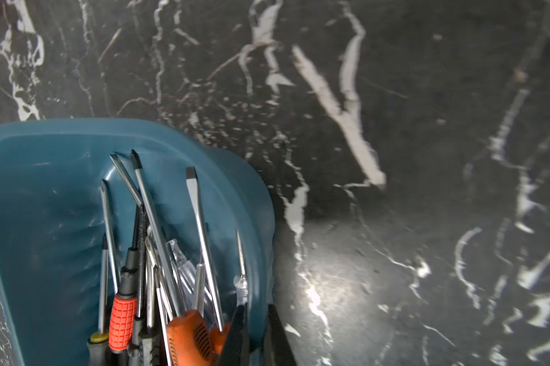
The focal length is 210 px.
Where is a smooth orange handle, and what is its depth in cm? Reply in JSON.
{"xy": [193, 357], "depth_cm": 10.9}
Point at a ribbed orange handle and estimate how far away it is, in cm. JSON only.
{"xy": [125, 306], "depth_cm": 14.0}
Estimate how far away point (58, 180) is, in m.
0.138
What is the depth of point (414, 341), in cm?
12.2
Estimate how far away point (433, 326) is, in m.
0.117
